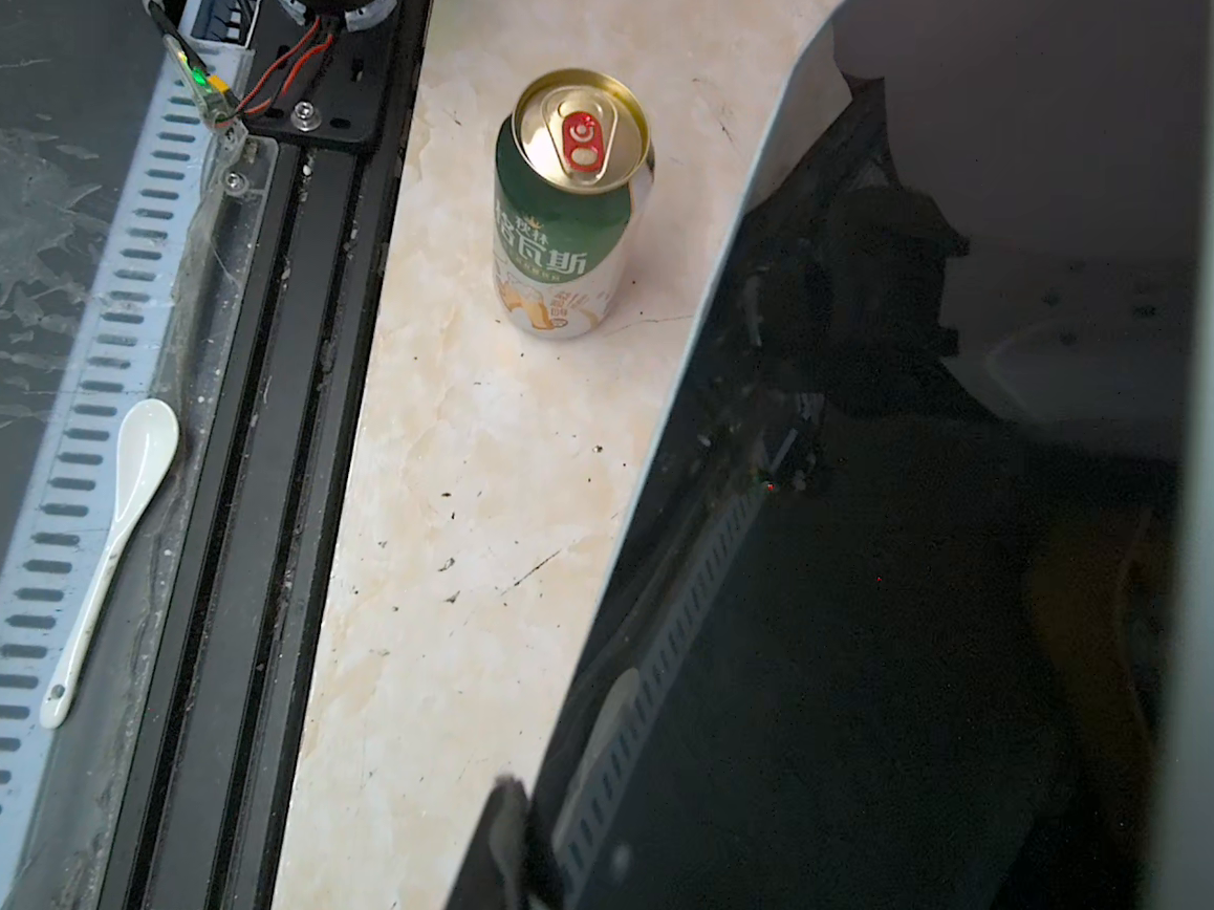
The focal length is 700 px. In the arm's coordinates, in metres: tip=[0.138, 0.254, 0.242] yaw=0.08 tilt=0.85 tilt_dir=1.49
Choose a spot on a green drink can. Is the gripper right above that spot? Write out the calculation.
Green drink can: pixel (572, 212)
Spot straight below the gripper: (496, 755)
Gap right in the image ≈ 0.013 m
Gap up in the image ≈ 0.185 m
Image right, in the arm's axes = (cos(yaw), sin(yaw)) = (cos(0.08), sin(0.08)) = (0.997, 0.080)
Image up, in the arm's axes = (-sin(yaw), cos(yaw)) = (-0.080, 0.997)
Move = gap right × image right + gap up × image up = 0.013 × (0.997, 0.080) + 0.185 × (-0.080, 0.997) = (-0.002, 0.185) m
New position = tip + move = (0.138, 0.254) + (-0.002, 0.185) = (0.136, 0.439) m
Length of the move = √((-0.002)² + 0.185²) = 0.185 m
Lined up (within 0.02 m)? 0.185 ≥ 0.02, so no
